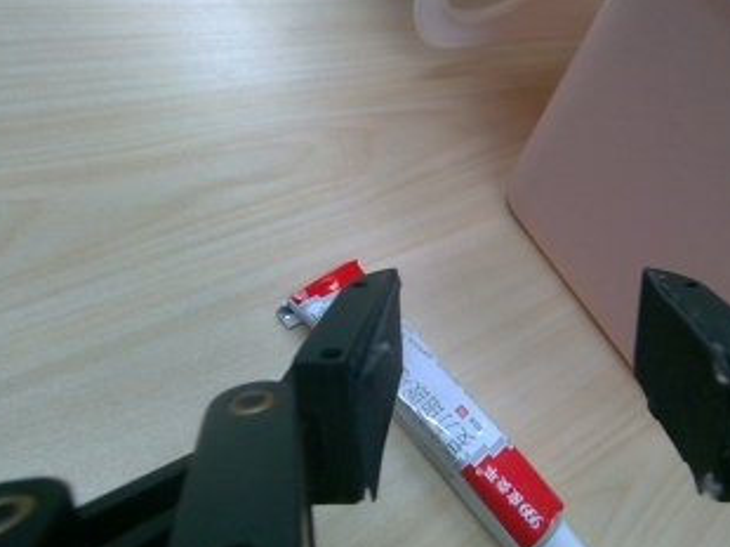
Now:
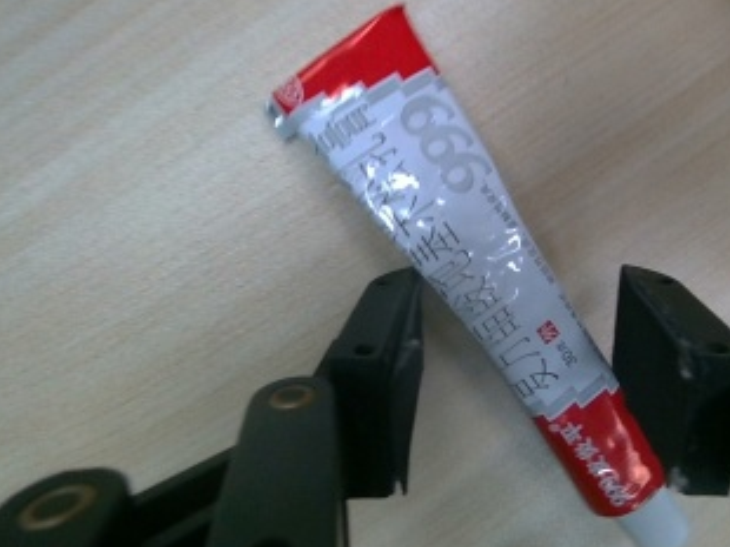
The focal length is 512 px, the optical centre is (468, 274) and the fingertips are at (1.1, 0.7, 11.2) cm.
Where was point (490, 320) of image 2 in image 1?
[425, 404]
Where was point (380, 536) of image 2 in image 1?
out of view
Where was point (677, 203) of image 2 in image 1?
[540, 363]
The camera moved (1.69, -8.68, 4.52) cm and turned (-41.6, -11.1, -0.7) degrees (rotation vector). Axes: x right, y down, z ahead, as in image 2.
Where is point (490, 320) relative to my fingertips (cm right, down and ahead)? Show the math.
In image 1: (425, 404)
Lens distortion: small
Without the rotation = (425, 404) rotated by (41.6, 11.1, 0.7) degrees = (531, 8)
Disparity in y = 8 − 320 = -312 px
Pixels from centre = 8 − 274 = -266 px
Depth = (focal length × move down − pixels from centre × move ahead) ÷ disparity = (512 × (-8.68) − (-266) × 4.52) ÷ (-312) = (-4444.16 − (-1202.32)) ÷ (-312) = -3241.84 ÷ (-312) = 10.4 cm
Right of the camera = (x − centre x) × depth ÷ focal length = (490 − 468) × 10.4 ÷ 512 = 0.4 cm
Down from the camera = (y − centre y) × depth ÷ focal length = (320 − 274) × 10.4 ÷ 512 = 0.9 cm
From the fingertips = (right, down, depth) − fingertips = (0.4, 0.9, 10.4) − (1.1, 0.7, 11.2) = (-0.7, 0.2, -0.8) cm
If I closed now, would that point be between the fingertips? yes
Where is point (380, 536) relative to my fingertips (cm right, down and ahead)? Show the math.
In image 1: out of view, so can't triangulate
Depth ≈ 12.1 cm
Right of the camera = (x − centre x) × depth ÷ focal length = (380 − 468) × 12.1 ÷ 512 = -2.1 cm
Down from the camera = (y − centre y) × depth ÷ focal length = (536 − 274) × 12.1 ÷ 512 = 6.2 cm
From the fingertips = (right, down, depth) − fingertips = (-2.1, 6.2, 12.1) − (1.1, 0.7, 11.2) = (-3.2, 5.5, 0.9) cm
If I closed now, would that point be between the fingertips? no
